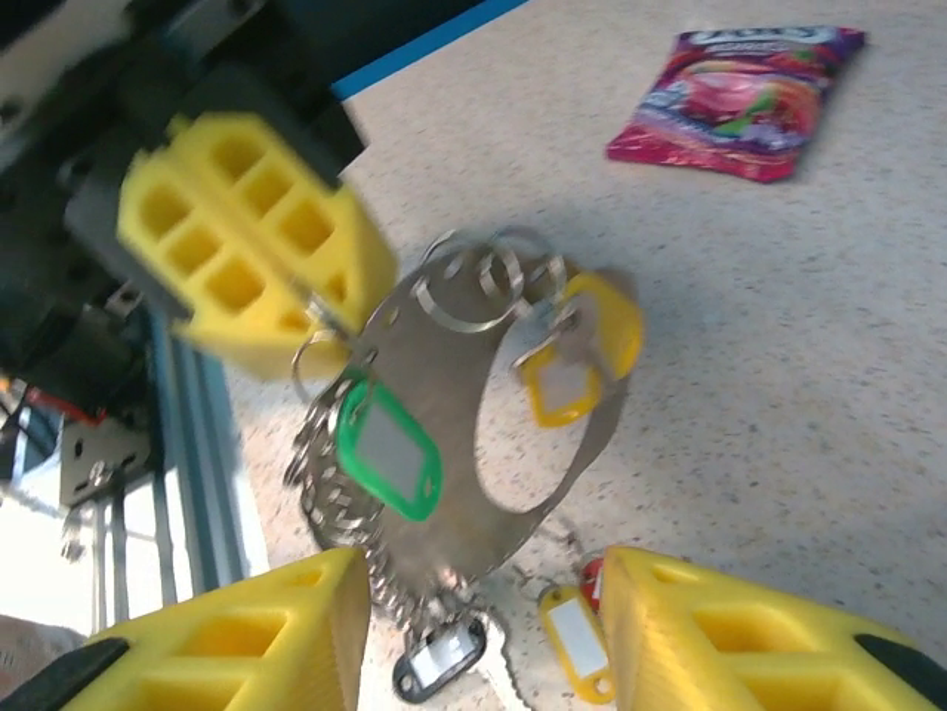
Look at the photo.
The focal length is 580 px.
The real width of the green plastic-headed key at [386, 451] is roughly 2.0 cm.
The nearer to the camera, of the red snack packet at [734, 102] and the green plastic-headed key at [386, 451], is the green plastic-headed key.
